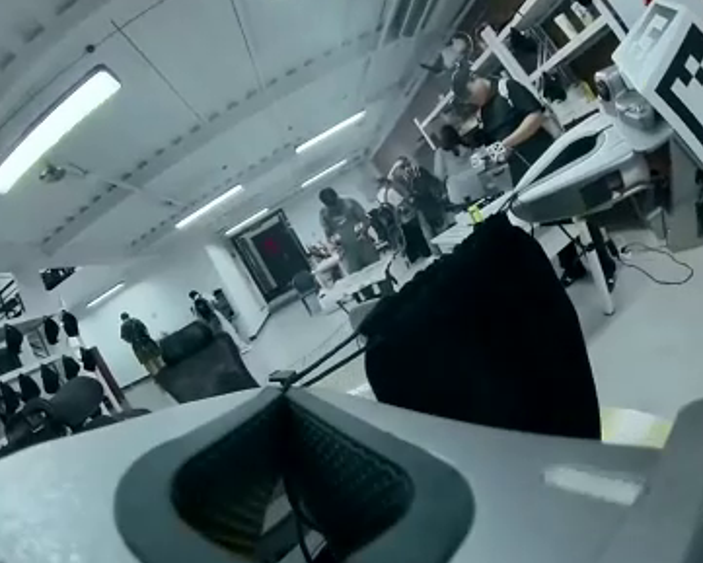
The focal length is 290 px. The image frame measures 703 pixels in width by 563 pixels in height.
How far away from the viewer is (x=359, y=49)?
107.33 inches

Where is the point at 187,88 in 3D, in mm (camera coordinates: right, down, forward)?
(-1330, -1648, 1913)

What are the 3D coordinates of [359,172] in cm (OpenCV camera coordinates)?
(18.8, -193.4, 509.3)

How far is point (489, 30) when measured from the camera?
1968 mm

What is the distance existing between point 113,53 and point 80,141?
93.0 cm

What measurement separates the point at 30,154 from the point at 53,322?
1667 millimetres

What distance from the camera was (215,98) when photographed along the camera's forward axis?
2.28m

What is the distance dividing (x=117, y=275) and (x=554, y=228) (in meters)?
5.53

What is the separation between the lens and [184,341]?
1.61 meters

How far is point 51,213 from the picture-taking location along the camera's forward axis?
208.0 cm

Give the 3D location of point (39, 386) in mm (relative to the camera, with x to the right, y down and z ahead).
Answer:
(-2478, 1003, 1557)

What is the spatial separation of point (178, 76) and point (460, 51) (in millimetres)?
2734

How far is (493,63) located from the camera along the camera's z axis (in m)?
2.38

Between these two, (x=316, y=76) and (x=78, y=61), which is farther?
(x=316, y=76)

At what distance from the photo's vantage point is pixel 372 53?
110.56 inches

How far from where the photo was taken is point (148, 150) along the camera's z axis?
7.779ft

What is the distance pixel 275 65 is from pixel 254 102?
0.48 m

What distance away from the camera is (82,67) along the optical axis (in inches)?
40.69

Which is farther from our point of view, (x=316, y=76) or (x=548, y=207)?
(x=316, y=76)

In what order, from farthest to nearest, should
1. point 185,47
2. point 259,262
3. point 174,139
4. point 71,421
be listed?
point 259,262 > point 174,139 > point 185,47 > point 71,421

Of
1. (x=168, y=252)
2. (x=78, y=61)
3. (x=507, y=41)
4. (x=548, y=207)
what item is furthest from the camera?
(x=168, y=252)

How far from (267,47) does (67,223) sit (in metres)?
3.08

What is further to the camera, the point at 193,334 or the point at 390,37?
the point at 390,37
